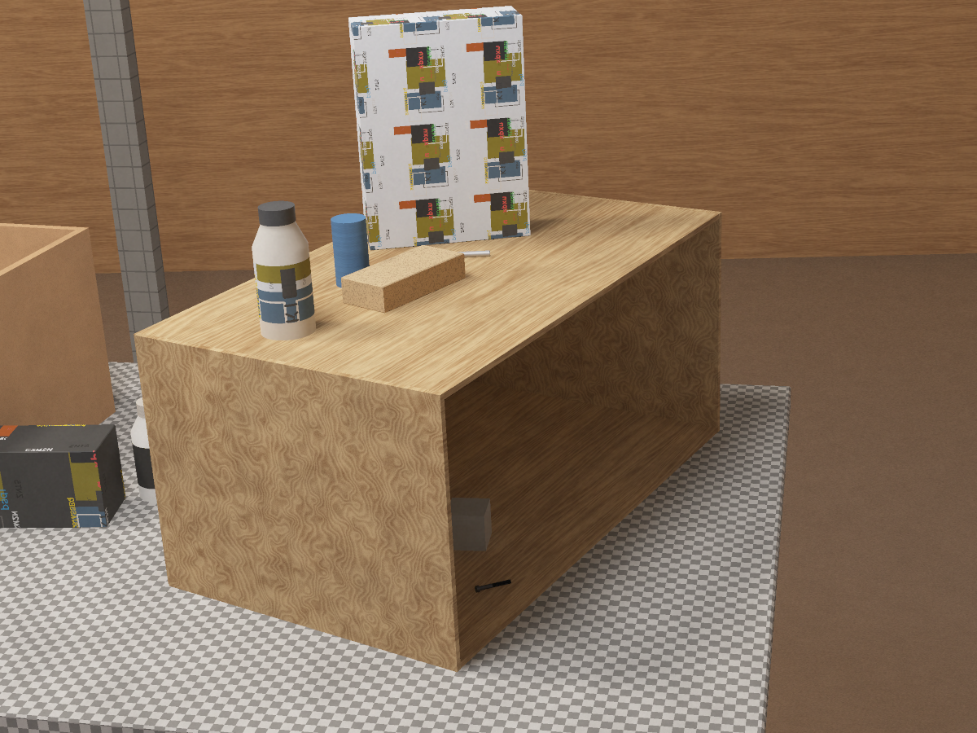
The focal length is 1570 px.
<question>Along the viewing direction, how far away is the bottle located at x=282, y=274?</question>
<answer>4.2ft.</answer>
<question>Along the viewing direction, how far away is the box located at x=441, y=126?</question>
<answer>4.9ft.</answer>
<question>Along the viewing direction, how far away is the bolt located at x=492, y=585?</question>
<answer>4.5ft.</answer>
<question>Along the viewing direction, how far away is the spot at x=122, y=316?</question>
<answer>14.0ft.</answer>
